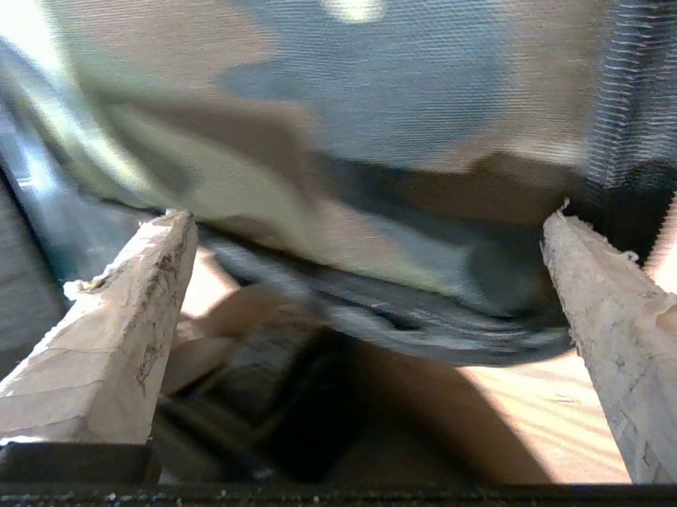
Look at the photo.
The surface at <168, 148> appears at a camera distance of 20.4 cm.
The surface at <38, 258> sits 67.1 cm from the camera.
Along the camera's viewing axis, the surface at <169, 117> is 19.1 cm out.
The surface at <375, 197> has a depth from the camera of 15.8 cm.
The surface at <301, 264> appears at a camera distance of 19.5 cm.
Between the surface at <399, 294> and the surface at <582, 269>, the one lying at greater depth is the surface at <399, 294>.
